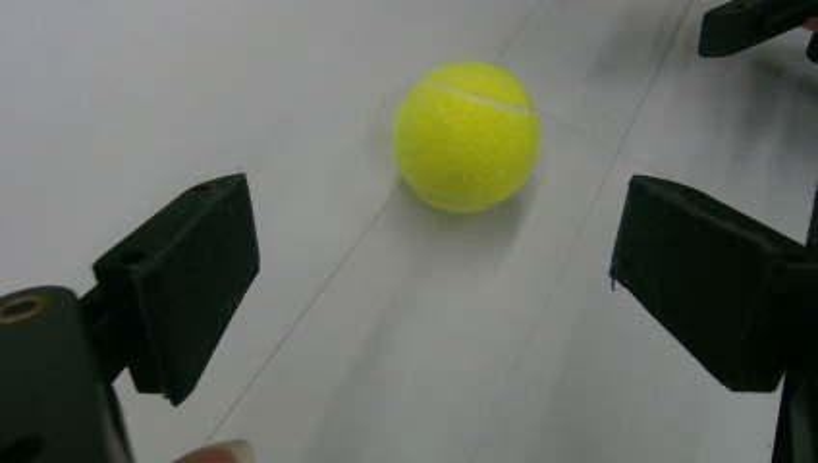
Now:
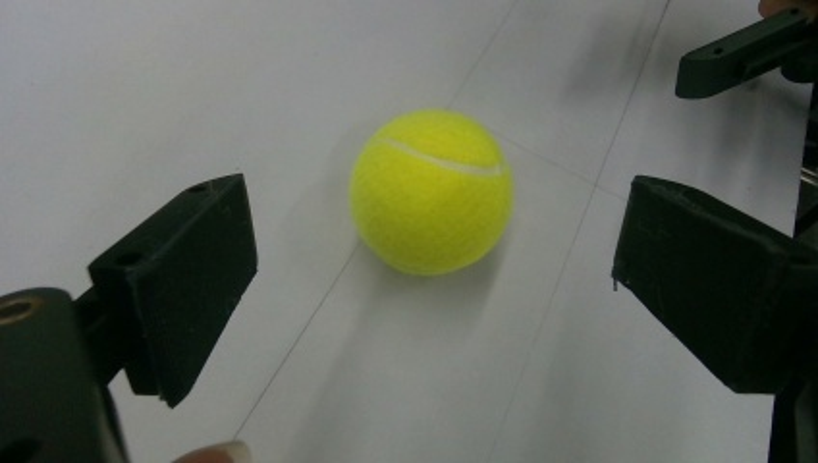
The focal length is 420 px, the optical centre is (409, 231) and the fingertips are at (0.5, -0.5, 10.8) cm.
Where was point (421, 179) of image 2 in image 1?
[459, 112]
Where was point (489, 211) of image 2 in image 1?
[518, 145]
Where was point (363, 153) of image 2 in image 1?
[408, 97]
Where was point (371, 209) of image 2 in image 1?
[413, 141]
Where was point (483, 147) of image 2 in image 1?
[515, 90]
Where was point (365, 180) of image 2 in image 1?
[409, 117]
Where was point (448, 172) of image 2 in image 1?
[484, 106]
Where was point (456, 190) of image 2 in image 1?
[490, 122]
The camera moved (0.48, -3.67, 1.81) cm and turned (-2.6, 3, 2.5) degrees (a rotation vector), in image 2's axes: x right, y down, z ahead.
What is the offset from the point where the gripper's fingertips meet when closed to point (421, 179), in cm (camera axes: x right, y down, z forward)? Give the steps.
In image 1: (459, 112)
Lens distortion: small
Without the rotation = (459, 112) rotated by (2.6, -3, -2.5) degrees = (432, 90)
Disparity in y = 90 − 179 = -89 px
Pixels from centre = 90 − 231 = -141 px
Depth = (focal length × move down − pixels from centre × move ahead) / disparity = (420 × (-3.67) − (-141) × 1.81) / (-89) = (-1541.4 − (-255.21)) / (-89) = -1286.19 / (-89) = 14.5 cm
Right of the camera = (x − centre x) × depth / focal length = (421 − 409) × 14.5 / 420 = 0.4 cm
Down from the camera = (y − centre y) × depth / focal length = (179 − 231) × 14.5 / 420 = -1.8 cm
Offset = (right, down, depth) − fingertips = (0.4, -1.8, 14.5) − (0.5, -0.5, 10.8) = (-0.1, -1.3, 3.7) cm
Between the fingers? no
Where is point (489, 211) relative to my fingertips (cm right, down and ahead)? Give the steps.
In image 1: (518, 145)
Lens distortion: small
Without the rotation = (518, 145) rotated by (2.6, -3, -2.5) degrees = (492, 122)
Disparity in y = 122 − 211 = -89 px
Pixels from centre = 122 − 231 = -109 px
Depth = (focal length × move down − pixels from centre × move ahead) / disparity = (420 × (-3.67) − (-109) × 1.81) / (-89) = (-1541.4 − (-197.29)) / (-89) = -1344.11 / (-89) = 15.1 cm
Right of the camera = (x − centre x) × depth / focal length = (489 − 409) × 15.1 / 420 = 2.9 cm
Down from the camera = (y − centre y) × depth / focal length = (211 − 231) × 15.1 / 420 = -0.7 cm
Offset = (right, down, depth) − fingertips = (2.9, -0.7, 15.1) − (0.5, -0.5, 10.8) = (2.4, -0.2, 4.3) cm
Between the fingers? no
